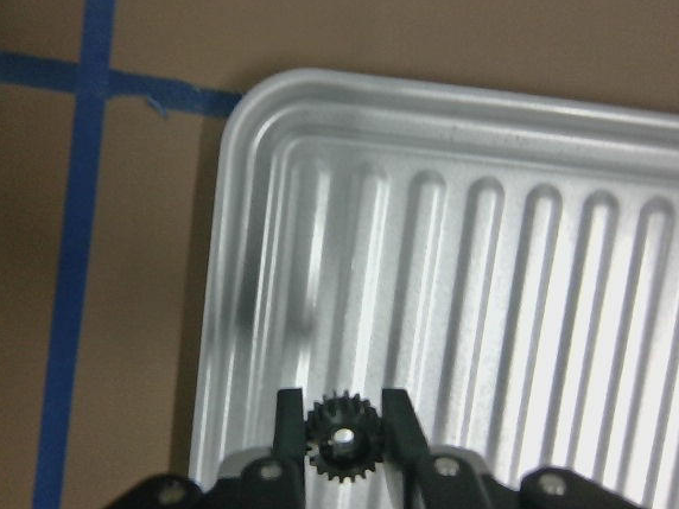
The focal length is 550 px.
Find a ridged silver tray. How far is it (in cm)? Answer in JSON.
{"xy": [467, 248], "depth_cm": 19.3}
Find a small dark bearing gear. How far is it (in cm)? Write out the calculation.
Position in the image: (344, 438)
Edge pixels: (342, 395), (347, 477)
Size in the image = √((347 − 342)² + (477 − 395)²) = 82 px
Actual size ≈ 2.0 cm
Distance = focal length × actual size ÷ size in the image = 550 × 2.0 ÷ 82 = 13.4 cm
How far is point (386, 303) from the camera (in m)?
0.19
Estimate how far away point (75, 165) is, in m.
0.19
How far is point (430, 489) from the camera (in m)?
0.10
